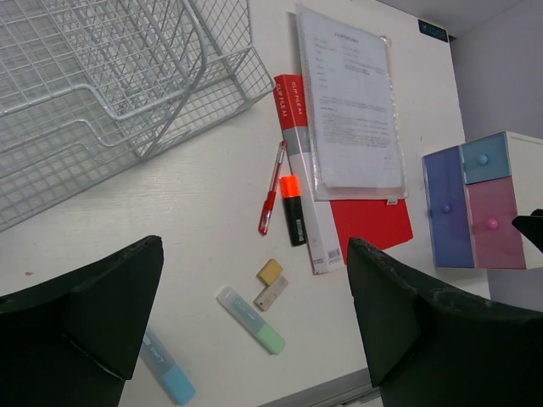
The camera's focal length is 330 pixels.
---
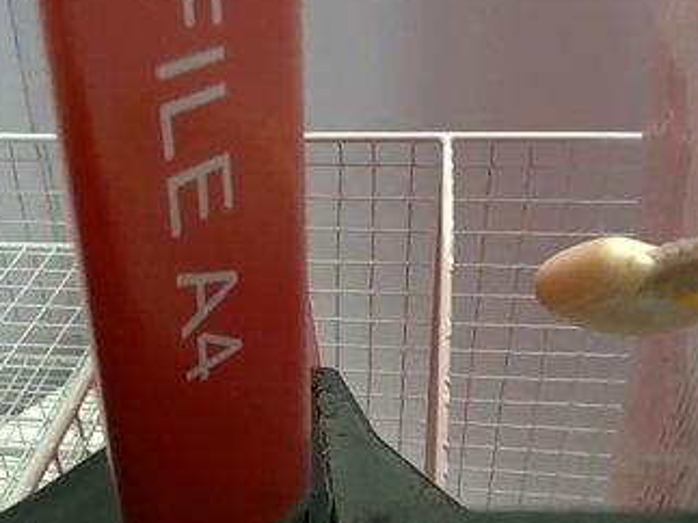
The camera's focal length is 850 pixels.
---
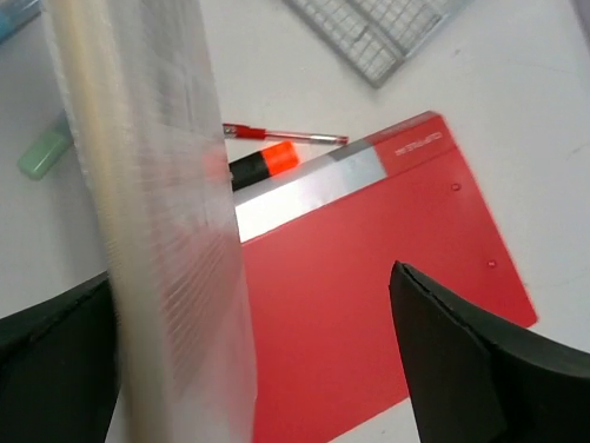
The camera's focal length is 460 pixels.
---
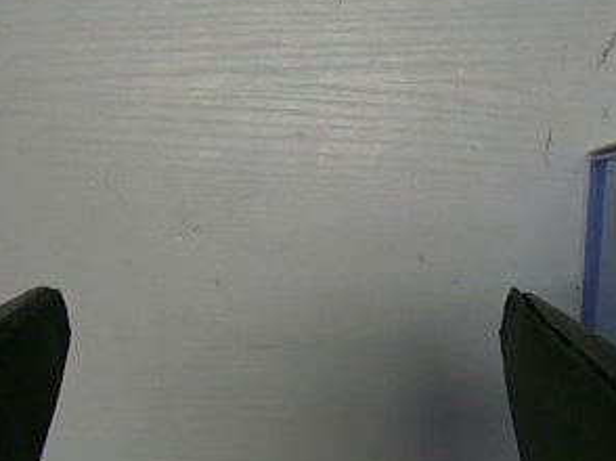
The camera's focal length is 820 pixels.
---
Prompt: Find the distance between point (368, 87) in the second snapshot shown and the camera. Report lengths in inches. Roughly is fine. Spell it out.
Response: sixteen inches

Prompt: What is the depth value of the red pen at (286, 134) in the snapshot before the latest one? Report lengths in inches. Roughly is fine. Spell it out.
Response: eighteen inches

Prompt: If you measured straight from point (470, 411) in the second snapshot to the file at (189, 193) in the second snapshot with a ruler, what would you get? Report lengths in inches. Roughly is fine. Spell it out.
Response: fourteen inches

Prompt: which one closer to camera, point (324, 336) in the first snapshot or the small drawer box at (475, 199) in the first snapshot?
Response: point (324, 336) in the first snapshot

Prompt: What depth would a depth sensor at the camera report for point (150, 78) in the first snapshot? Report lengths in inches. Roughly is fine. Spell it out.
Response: seventeen inches

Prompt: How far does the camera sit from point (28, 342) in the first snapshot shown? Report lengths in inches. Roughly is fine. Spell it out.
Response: three inches

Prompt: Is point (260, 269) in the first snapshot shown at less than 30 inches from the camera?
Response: yep

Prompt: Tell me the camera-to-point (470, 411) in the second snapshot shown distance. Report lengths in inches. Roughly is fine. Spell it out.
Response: sixteen inches

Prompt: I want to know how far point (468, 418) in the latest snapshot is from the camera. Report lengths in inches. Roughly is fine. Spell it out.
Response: thirteen inches

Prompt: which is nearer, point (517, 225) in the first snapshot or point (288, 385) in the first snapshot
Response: point (517, 225) in the first snapshot

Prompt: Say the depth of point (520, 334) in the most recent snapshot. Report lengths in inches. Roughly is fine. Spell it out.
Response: six inches

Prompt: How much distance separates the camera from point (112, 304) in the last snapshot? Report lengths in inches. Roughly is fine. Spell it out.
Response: thirteen inches

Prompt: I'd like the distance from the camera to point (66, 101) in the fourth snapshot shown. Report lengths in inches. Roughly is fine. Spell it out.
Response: thirteen inches

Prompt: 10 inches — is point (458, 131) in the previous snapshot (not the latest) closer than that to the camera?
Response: nope

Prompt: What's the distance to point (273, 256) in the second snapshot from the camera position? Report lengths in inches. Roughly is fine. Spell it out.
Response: three inches

